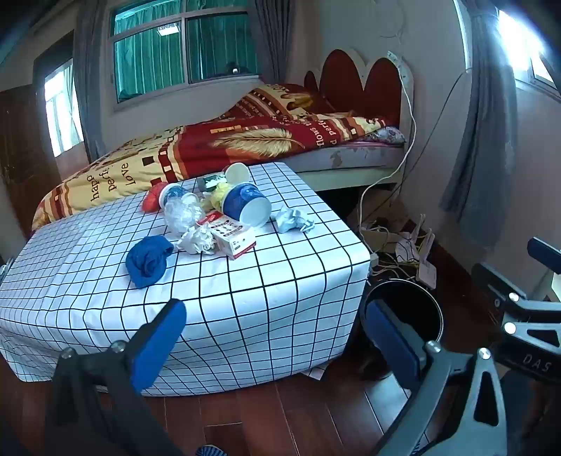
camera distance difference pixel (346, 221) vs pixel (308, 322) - 30.5 in
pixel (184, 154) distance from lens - 26.8 in
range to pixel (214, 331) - 11.5 in
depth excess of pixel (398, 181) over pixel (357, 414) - 23.7 in
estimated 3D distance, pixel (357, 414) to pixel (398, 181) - 44.1 in
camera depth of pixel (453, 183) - 22.4 in
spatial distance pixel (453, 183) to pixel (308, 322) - 28.9 in
